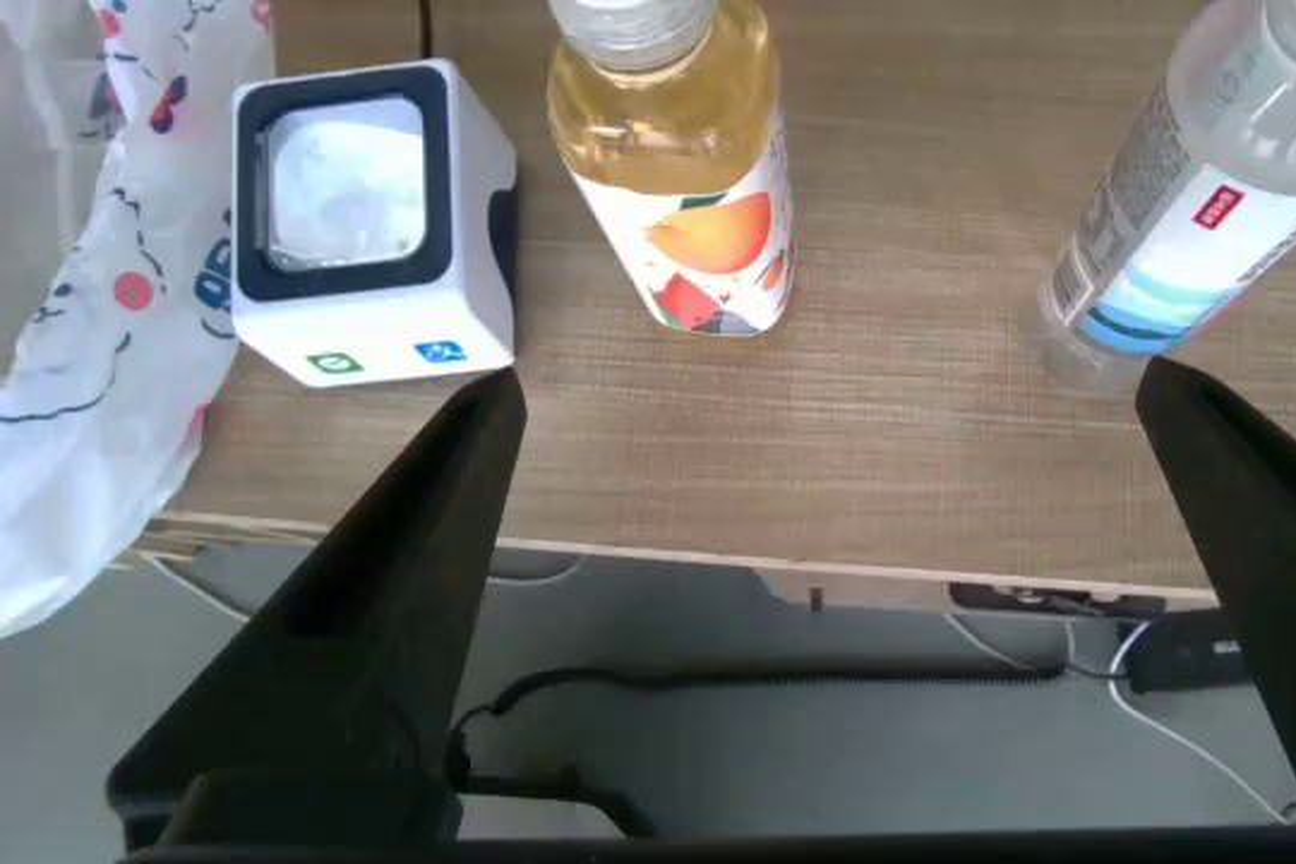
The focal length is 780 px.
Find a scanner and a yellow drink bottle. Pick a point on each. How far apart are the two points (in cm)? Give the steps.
Scanner: pixel (361, 217), depth ≈ 29.7 cm
Yellow drink bottle: pixel (685, 166), depth ≈ 21.0 cm
Gap in the image plane ≈ 13.3 cm
Depth gap = 29.7 − 21.0 = 8.7 cm
Total distance = √(gap in the image plane² + depth gap²) = √(13.3² + 8.7²) = 15.9 cm
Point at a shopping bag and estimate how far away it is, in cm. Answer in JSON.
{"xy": [99, 361], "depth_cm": 27.4}
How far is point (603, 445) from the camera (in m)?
0.33
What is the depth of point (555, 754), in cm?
96.7
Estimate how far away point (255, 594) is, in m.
1.07
